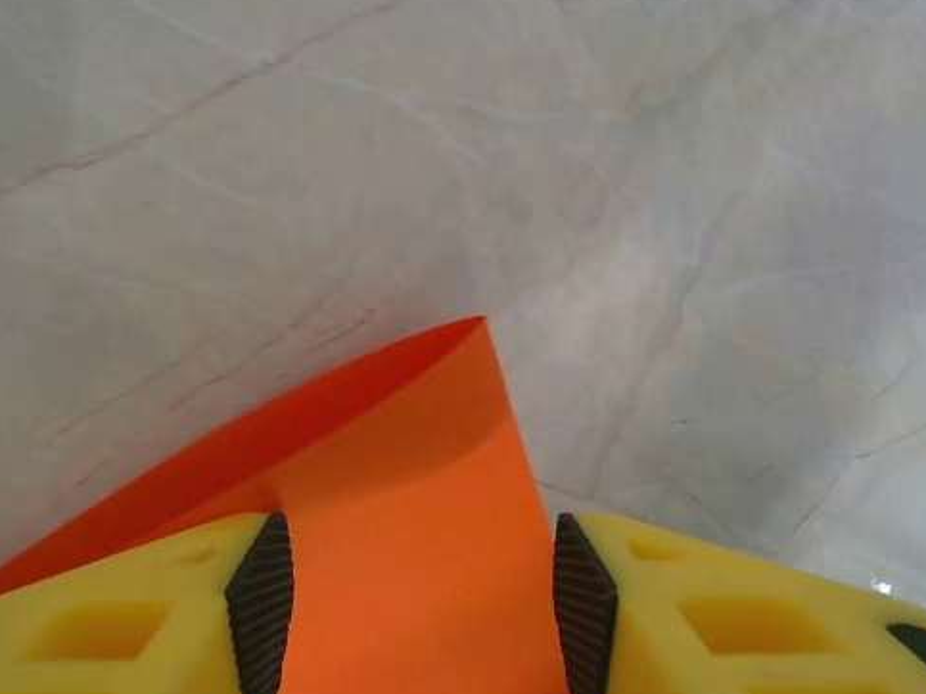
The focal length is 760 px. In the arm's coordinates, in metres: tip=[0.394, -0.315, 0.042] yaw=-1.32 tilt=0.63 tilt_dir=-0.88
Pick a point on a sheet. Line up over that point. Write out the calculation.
Sheet: at (409, 532)
Spot straight below the gripper: (349, 489)
Error right in the image ≈ 0.011 m
Error up in the image ≈ -0.011 m
Image right, in the arm's axes = (cos(yaw), sin(yaw)) = (cos(-1.32), sin(-1.32)) = (0.248, -0.969)
Image up, in the arm's axes = (-sin(yaw), cos(yaw)) = (0.969, 0.248)
Move = error right * image right + error up * image up = 0.011 * (0.248, -0.969) + (-0.011) * (0.969, 0.248) = (-0.008, -0.013) m
New position = tip + move = (0.394, -0.315) + (-0.008, -0.013) = (0.386, -0.328) m
Distance to move = sqrt((-0.008)^2 + (-0.013)^2) = 0.015 m
Lined up already (within 0.02 m)? 0.015 < 0.02, so yes
